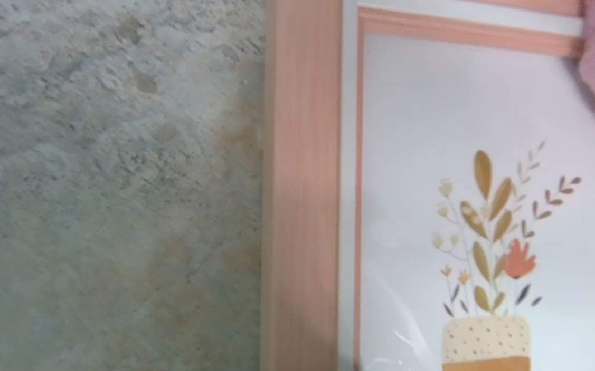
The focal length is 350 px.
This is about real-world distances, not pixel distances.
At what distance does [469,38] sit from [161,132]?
89 mm

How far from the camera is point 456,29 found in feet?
0.329

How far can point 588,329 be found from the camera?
10.6 centimetres

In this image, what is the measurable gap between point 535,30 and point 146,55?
0.352 feet

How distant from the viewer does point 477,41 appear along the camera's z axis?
0.339 feet

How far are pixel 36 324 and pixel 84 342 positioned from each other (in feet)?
0.040

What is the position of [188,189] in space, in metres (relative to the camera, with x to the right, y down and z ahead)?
(-0.029, 0.001, 0.097)

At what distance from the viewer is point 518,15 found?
0.326 feet

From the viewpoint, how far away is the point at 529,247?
10.5 centimetres

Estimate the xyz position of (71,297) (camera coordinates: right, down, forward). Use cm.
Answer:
(-5.8, 2.7, 9.1)

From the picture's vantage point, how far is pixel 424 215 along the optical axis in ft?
0.330

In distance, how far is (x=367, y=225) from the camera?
0.099 meters

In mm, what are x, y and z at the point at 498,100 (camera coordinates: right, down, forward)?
(59, -23, 105)

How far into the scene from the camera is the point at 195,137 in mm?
98

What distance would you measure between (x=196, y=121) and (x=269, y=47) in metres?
0.027

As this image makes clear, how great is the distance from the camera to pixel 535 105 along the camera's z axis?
0.349 feet

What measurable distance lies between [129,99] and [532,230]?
4.75 inches

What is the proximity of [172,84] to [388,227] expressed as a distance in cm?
7.0
